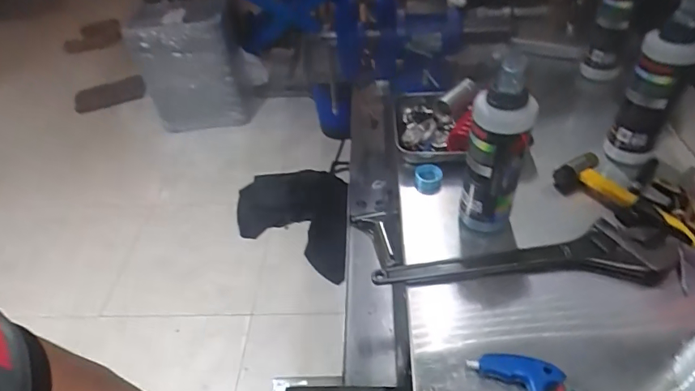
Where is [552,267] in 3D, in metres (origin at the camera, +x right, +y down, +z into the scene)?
(0.310, 0.109, 0.684)

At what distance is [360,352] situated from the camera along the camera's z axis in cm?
79.6

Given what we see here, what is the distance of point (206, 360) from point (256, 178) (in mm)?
1003

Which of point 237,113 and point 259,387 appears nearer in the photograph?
point 259,387

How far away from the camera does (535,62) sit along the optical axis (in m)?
1.08

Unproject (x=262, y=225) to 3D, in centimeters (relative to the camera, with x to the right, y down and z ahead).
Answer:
(-42.5, 15.3, 226.7)

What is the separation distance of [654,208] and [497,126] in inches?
13.01

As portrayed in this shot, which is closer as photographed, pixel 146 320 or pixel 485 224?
pixel 485 224

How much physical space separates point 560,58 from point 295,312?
1293 mm

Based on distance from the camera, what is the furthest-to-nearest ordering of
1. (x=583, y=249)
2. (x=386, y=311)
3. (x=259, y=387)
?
(x=259, y=387) > (x=386, y=311) > (x=583, y=249)

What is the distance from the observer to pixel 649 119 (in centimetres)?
79.8

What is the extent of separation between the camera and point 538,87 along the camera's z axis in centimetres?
116.0

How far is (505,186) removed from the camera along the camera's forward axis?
0.68 meters

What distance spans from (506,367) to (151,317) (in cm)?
164.1

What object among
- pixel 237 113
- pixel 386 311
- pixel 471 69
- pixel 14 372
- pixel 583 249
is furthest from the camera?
pixel 237 113

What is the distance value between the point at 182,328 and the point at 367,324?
129.5 cm

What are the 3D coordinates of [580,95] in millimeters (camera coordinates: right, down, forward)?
(627, -269, 1216)

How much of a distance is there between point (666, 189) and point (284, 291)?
1416mm

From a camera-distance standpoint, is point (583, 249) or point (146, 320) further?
point (146, 320)

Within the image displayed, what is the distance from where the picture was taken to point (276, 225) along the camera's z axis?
2196mm

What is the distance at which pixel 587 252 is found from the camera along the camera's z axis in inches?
26.54

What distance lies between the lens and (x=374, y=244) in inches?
35.00

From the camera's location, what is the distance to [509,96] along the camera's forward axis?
1.914 feet
